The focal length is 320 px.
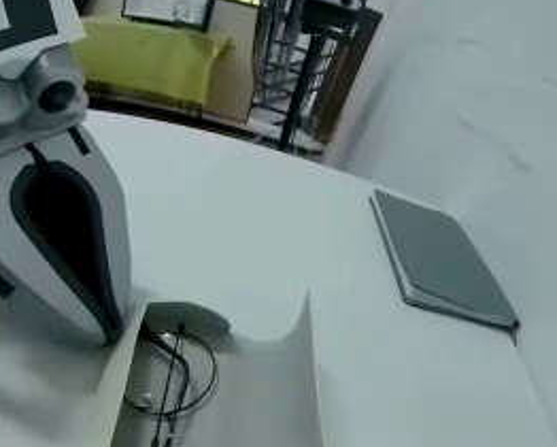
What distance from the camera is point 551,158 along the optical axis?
1.109ft

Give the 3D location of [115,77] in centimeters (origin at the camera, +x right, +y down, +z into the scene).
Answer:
(-101.4, -95.5, 202.2)

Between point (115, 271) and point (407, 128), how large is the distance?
0.844m

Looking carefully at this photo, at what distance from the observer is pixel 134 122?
18.92 inches

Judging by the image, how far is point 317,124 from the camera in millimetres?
2847

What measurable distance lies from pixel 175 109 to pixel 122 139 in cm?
210.5

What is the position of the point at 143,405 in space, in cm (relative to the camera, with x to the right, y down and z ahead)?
(-7.5, 9.1, 14.8)

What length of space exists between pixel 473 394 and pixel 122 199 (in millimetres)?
299

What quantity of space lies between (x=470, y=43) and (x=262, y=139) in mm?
2017

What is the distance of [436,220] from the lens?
451 millimetres

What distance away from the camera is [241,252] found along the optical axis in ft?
0.944

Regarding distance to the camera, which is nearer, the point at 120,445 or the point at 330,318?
the point at 120,445

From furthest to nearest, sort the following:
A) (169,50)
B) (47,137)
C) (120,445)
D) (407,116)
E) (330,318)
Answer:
1. (169,50)
2. (407,116)
3. (330,318)
4. (47,137)
5. (120,445)

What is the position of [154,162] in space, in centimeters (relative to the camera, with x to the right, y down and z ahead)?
(-14.5, -7.5, 39.0)

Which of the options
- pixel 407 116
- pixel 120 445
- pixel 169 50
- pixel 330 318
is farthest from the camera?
pixel 169 50

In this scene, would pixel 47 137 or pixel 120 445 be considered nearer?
pixel 120 445

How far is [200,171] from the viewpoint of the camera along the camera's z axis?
39.9cm

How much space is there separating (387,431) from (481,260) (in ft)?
1.024

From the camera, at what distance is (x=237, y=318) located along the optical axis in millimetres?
222

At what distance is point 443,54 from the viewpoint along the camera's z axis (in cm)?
76.7

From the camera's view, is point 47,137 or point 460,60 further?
point 460,60

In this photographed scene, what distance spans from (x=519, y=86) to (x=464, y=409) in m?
0.508

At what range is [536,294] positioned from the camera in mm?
290
